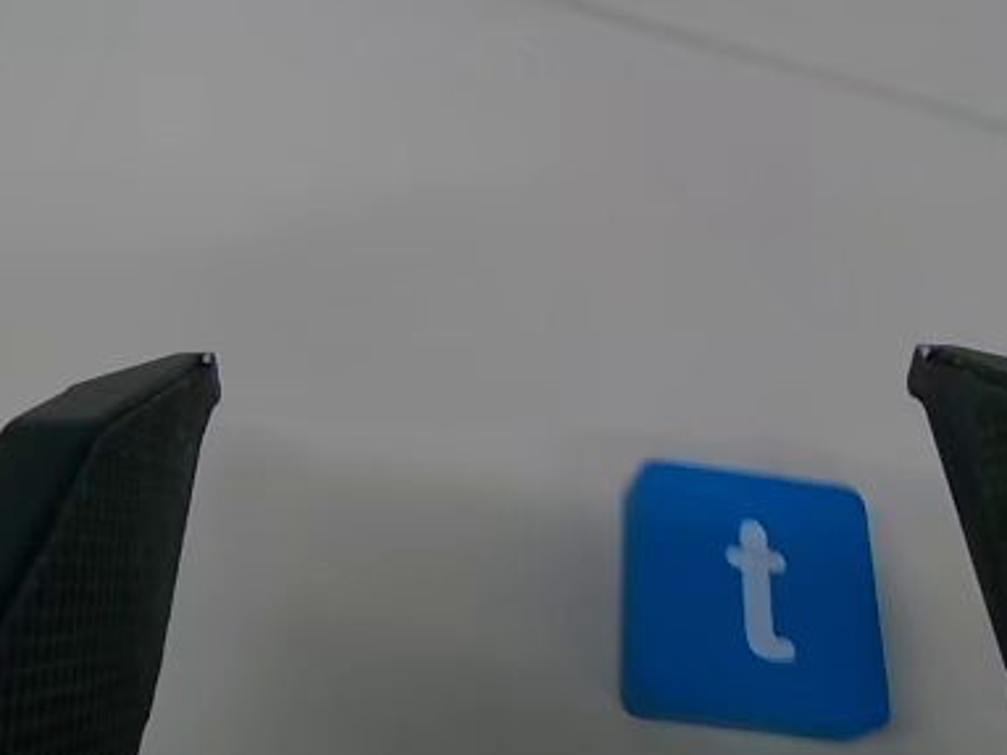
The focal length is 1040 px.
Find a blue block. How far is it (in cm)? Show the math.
Pixel: (748, 566)
Edges: (625, 598), (878, 603)
Size in pixels = sqrt((878 - 625)^2 + (603 - 598)^2) = 253 px
Physical size ≈ 3.1 cm
Depth = focal length * physical size / size in pixels = 1040 * 3.1 / 253 = 12.7 cm
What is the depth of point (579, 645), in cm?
12.4
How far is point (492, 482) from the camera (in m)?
0.133
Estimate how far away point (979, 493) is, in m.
0.091
